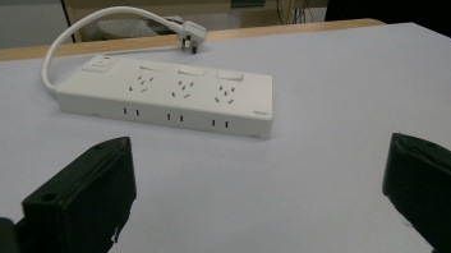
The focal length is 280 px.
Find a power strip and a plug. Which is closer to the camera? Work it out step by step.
Power strip: pixel (153, 92), depth ≈ 27.8 cm
Plug: pixel (191, 36), depth ≈ 39.6 cm
Depths: 27.8 < 39.6
Closer to the camera: power strip
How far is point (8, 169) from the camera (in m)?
0.22
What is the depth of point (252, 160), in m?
0.25
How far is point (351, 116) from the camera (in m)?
0.31
